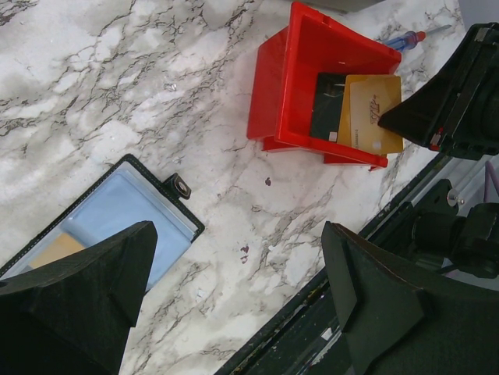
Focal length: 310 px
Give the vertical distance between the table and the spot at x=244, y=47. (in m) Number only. 0.000
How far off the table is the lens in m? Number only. 0.298
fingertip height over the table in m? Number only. 0.165
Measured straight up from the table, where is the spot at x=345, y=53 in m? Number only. 0.055
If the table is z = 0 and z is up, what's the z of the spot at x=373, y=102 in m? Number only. 0.057
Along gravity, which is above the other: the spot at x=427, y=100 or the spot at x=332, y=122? spot at x=427, y=100
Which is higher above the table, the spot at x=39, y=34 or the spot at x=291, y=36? spot at x=291, y=36
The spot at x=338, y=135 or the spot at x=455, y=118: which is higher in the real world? spot at x=455, y=118
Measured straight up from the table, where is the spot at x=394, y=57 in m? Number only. 0.080
